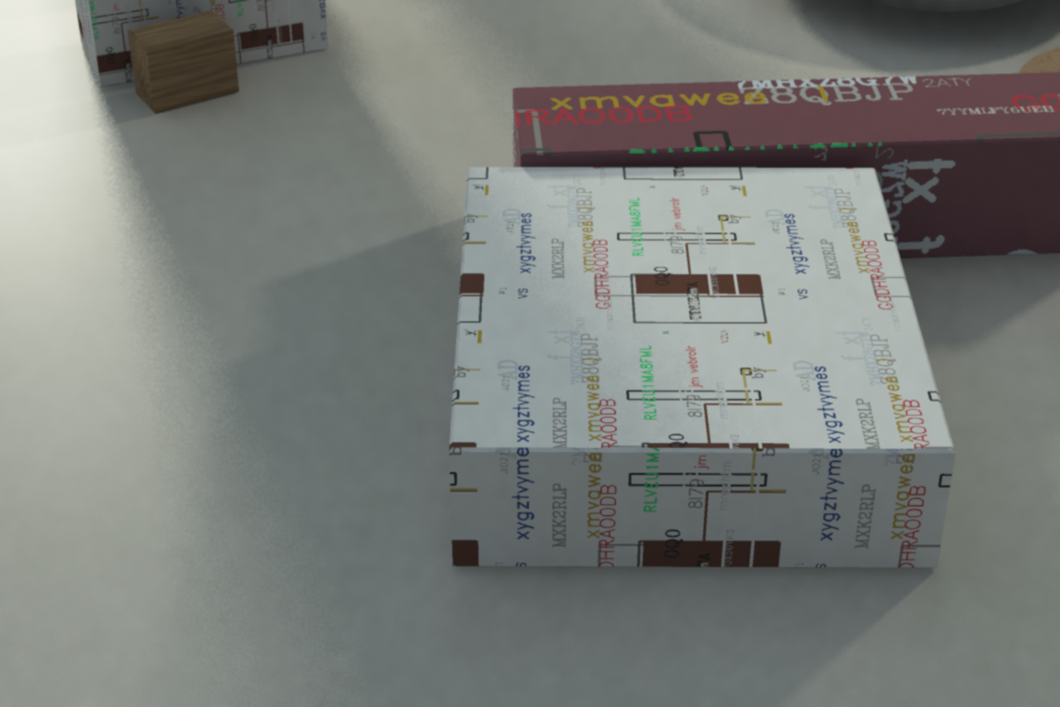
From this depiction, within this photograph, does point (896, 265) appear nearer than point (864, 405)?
No

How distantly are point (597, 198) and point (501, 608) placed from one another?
14.6 cm

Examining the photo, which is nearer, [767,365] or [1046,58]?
[767,365]

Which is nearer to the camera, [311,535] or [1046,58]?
[311,535]

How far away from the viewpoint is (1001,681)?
468 mm

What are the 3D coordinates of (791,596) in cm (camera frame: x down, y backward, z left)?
(6.2, -49.3, -6.7)

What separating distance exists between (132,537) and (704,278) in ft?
0.57

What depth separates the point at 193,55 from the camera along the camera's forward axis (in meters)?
0.70

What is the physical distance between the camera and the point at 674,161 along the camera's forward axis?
0.60m

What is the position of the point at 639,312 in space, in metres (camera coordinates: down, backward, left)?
(-0.011, -0.529, -0.030)

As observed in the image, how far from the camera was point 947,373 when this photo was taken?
0.57 meters

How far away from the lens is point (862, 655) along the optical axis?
1.559 ft

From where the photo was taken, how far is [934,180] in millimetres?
608

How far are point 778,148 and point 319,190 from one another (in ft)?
0.53

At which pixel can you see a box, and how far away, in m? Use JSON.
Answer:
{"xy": [691, 373], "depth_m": 0.505}

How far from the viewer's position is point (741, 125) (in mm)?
609

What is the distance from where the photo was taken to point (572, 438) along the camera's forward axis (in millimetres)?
483
